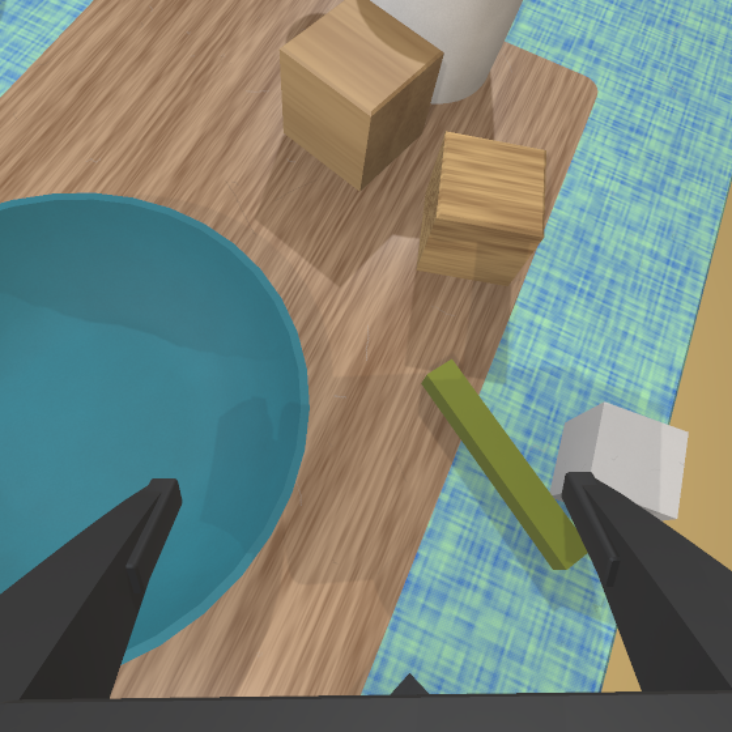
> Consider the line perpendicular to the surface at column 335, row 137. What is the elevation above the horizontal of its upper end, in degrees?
0
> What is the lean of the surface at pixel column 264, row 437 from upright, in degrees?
46
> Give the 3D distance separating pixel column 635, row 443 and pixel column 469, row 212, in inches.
4
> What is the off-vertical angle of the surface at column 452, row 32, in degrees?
3
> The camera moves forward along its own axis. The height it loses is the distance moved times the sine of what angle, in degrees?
69
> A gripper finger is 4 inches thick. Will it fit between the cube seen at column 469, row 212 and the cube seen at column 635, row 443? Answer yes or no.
no
